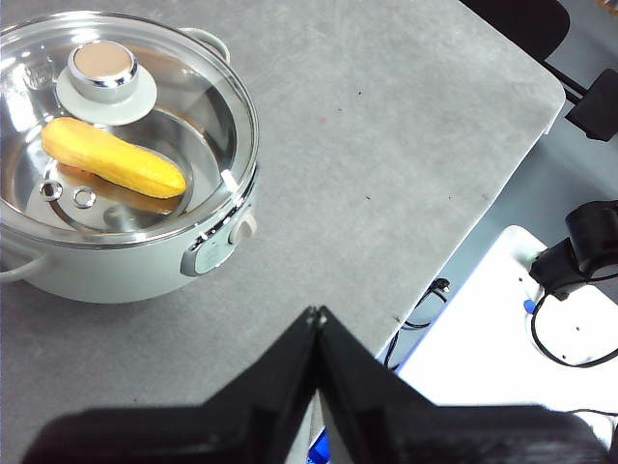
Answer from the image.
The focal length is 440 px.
<question>How wide should I open the fingers to get around the yellow corn @ (80,145)?</question>
<answer>39 millimetres</answer>
<question>How do the lid @ (200,125) and the yellow corn @ (80,145) compare, which is closer to the camera?</question>
<answer>the yellow corn</answer>
<question>how far is it the lid @ (200,125) to the yellow corn @ (80,145)</question>
<answer>120 millimetres</answer>
